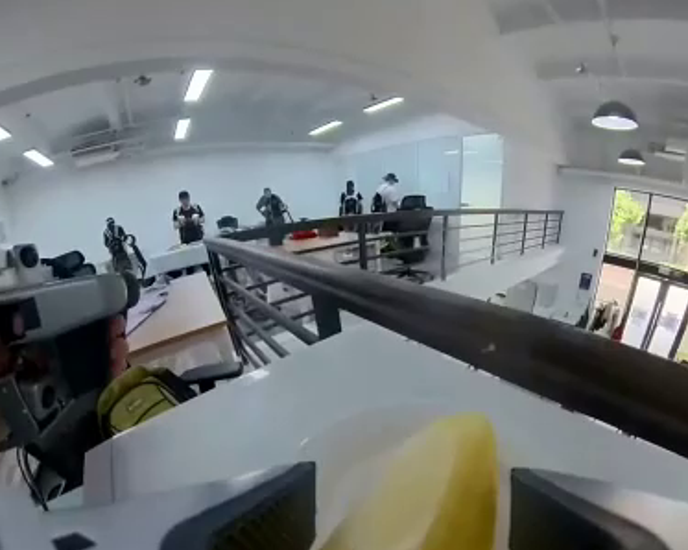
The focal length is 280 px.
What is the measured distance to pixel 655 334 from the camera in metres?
3.964

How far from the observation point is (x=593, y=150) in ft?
15.165

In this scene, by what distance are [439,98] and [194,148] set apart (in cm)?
532.4

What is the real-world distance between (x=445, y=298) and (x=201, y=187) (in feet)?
22.809

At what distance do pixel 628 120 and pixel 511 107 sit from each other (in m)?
1.880

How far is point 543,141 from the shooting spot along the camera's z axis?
14.078 ft

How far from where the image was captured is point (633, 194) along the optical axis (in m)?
4.240

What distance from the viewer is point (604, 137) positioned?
4346 mm

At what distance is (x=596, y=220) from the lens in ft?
16.178

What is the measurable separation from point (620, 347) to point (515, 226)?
5345 mm

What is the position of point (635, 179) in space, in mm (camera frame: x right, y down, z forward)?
(5895, -2419, 3945)

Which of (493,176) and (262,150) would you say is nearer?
(493,176)

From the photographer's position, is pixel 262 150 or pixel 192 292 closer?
pixel 192 292

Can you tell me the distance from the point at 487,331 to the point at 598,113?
3.462m

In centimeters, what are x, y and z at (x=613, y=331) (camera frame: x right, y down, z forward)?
(655.2, 111.8, 478.9)

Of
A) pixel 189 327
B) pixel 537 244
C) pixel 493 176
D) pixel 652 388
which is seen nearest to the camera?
pixel 652 388

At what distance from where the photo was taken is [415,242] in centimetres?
354.1

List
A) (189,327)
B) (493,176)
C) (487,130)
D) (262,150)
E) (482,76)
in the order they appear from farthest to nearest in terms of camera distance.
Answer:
(262,150) → (493,176) → (487,130) → (482,76) → (189,327)

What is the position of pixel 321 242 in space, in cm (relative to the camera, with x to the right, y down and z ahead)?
(-21.7, -31.4, 280.1)

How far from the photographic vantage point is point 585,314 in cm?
536.6

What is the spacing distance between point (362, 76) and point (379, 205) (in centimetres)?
299.5

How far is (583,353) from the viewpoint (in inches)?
8.23
